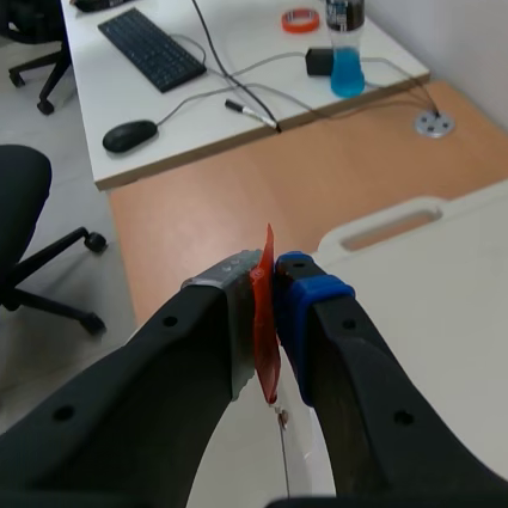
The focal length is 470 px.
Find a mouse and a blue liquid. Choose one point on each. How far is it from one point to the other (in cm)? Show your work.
Mouse: at (133, 134), depth ~ 88.2 cm
Blue liquid: at (348, 80), depth ~ 92.8 cm
Difference in the image plane ~ 42.7 cm
Depth difference = 92.8 - 88.2 = 4.6 cm
Distance = sqrt(difference in the image plane**2 + depth difference**2) = sqrt(42.7**2 + 4.6**2) = 42.9 cm
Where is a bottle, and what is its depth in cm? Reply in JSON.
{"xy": [344, 0], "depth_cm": 78.8}
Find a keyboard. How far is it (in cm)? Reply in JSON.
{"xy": [164, 62], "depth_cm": 104.3}
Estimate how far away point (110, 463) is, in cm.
6.5
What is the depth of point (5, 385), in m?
1.343
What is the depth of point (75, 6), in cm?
129.1
